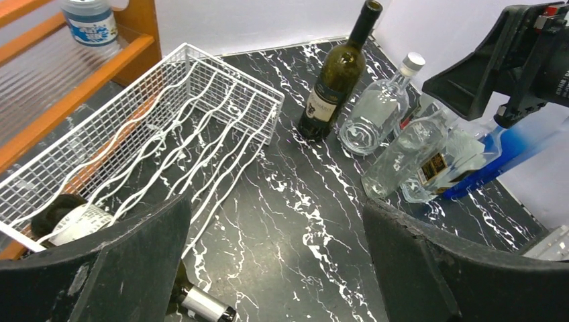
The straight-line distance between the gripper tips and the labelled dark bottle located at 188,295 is twelve inches.
